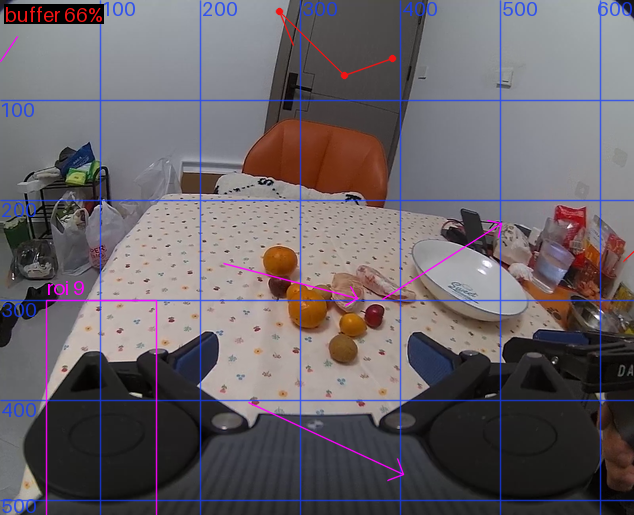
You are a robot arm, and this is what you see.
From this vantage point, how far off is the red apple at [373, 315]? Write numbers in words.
three hundred seventeen millimetres

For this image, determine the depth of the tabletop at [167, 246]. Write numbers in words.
three hundred eighty-nine millimetres

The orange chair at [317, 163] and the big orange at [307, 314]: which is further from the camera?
the orange chair

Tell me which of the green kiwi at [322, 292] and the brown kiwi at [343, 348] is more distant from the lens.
the green kiwi

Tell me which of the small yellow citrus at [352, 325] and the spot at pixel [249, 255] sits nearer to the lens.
the small yellow citrus at [352, 325]

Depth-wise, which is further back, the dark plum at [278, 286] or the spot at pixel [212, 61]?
the spot at pixel [212, 61]

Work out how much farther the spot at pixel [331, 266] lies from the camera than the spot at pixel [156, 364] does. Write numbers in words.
three hundred forty-two millimetres

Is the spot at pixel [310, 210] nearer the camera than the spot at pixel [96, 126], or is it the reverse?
the spot at pixel [310, 210]

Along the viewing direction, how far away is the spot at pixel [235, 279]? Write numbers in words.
three hundred fifty-six millimetres

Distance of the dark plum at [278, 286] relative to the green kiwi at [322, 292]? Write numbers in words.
fifty millimetres

